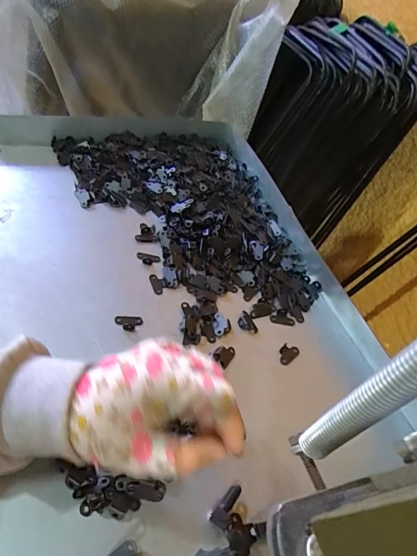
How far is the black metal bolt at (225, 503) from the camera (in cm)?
29.0
